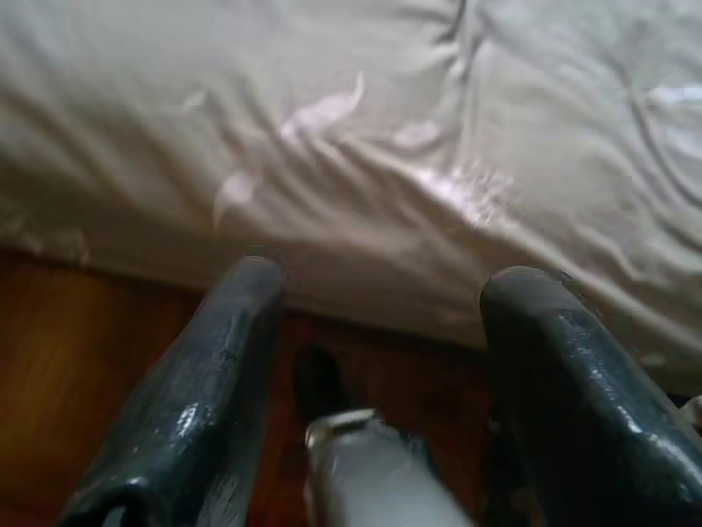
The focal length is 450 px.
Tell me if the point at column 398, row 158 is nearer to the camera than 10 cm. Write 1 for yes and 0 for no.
0
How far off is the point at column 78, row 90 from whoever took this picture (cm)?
approx. 27.8 cm
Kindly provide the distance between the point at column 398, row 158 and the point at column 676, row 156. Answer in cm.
approx. 20.3 cm
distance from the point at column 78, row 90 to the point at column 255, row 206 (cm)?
approx. 13.2 cm
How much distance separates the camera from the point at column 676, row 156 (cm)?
approx. 31.2 cm
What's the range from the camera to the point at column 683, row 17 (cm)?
approx. 33.9 cm
